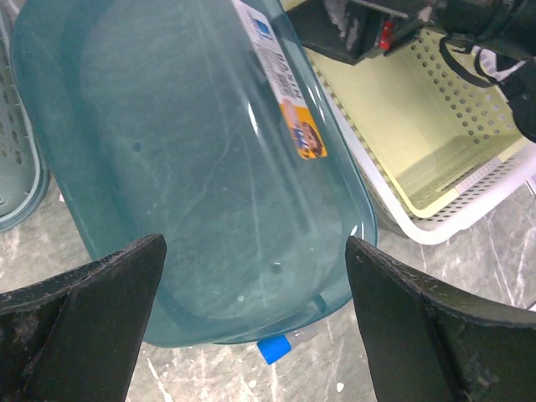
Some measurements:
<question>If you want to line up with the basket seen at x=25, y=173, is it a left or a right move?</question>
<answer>Left.</answer>
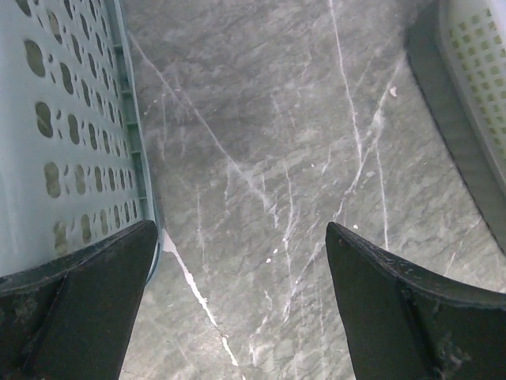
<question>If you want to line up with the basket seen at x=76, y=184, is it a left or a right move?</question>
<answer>Left.</answer>
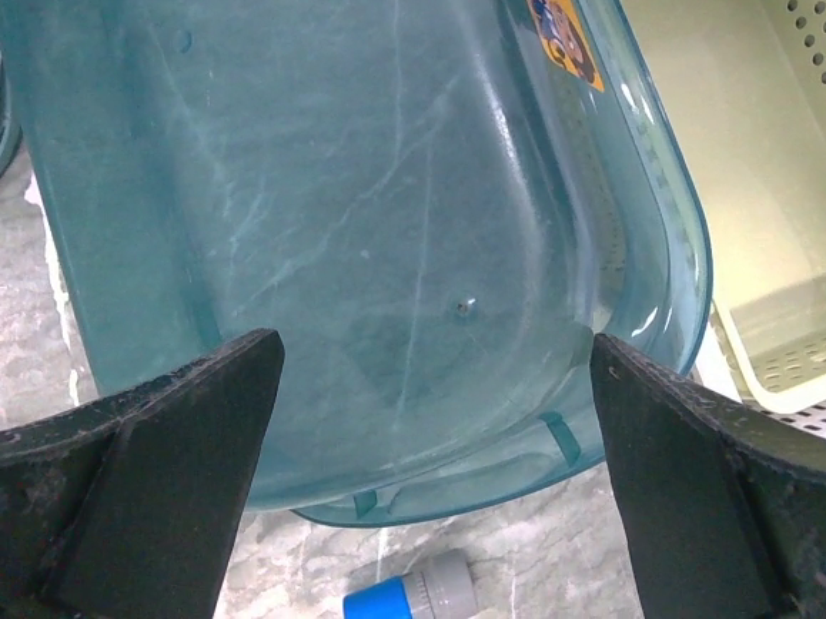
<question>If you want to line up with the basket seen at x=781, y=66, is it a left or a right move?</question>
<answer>Right.</answer>
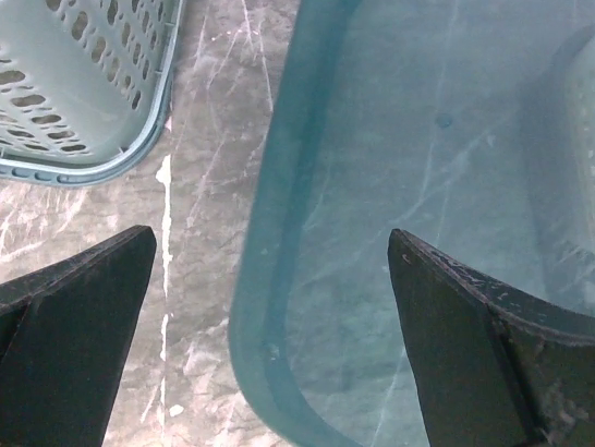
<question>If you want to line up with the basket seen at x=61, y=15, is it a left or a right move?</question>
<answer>Left.</answer>
